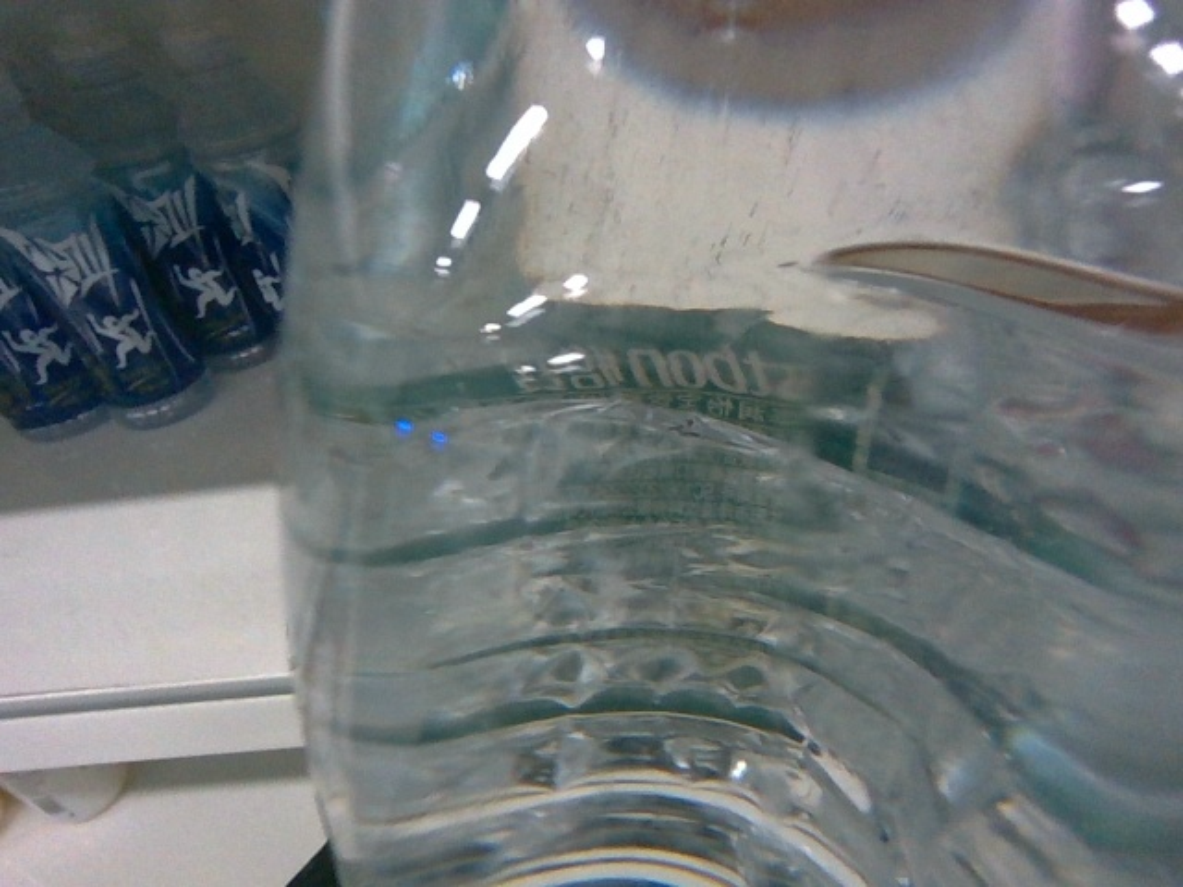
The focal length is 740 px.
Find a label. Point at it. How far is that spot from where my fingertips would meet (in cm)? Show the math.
Where the fingertips would meet: pixel (670, 628), depth ≈ 10.1 cm
Label: pixel (182, 230), depth ≈ 47.5 cm
Ahead = object depth - fingertip depth = 47.5 - 10.1 = 37.4 cm
Right of the fingertips ≈ -28.3 cm
Down from the fingertips ≈ -17.4 cm
Total distance = √(ahead² + right² + down²) = √(37.4² + (-28.3)² + (-17.4)²) = 50.0 cm
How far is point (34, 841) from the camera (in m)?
0.601
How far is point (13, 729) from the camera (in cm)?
32.8
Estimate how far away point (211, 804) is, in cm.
60.7
